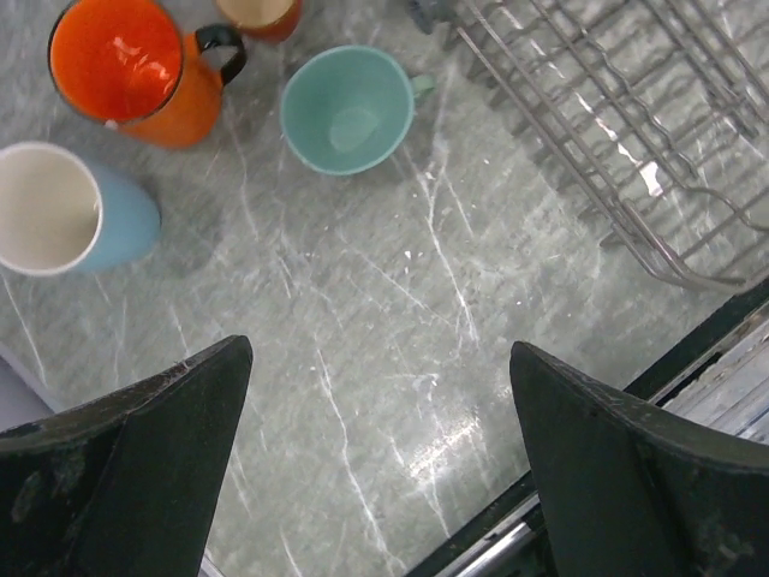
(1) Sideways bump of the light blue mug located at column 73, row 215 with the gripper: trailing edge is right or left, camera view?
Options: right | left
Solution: right
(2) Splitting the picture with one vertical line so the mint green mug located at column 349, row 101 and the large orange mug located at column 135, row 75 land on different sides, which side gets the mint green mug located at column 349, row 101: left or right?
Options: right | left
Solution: right
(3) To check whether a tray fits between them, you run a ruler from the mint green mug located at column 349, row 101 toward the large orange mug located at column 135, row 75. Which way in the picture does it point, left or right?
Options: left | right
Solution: left
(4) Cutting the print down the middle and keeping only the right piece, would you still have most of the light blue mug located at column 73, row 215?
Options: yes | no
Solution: no
